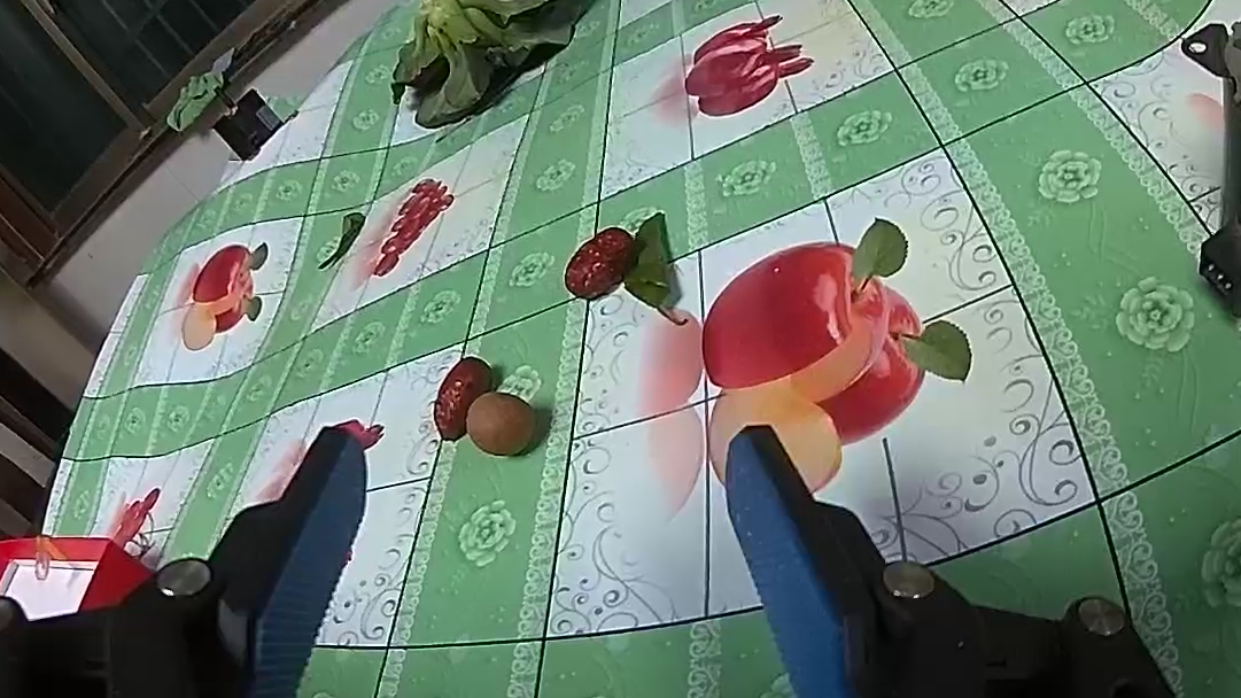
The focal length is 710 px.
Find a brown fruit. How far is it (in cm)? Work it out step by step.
Location: (502, 420)
Edge pixels: (466, 423), (536, 423)
Span in pixels = 536 - 466 = 70 px
True span ~ 2.3 cm
Depth = focal length * true span / span in pixels = 710 * 2.3 / 70 = 23.3 cm
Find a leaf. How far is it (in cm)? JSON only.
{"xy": [941, 348], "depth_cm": 16.2}
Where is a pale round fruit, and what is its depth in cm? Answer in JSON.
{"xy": [776, 405], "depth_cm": 18.4}
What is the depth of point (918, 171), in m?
0.209
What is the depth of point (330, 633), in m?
0.215
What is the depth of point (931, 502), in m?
0.137
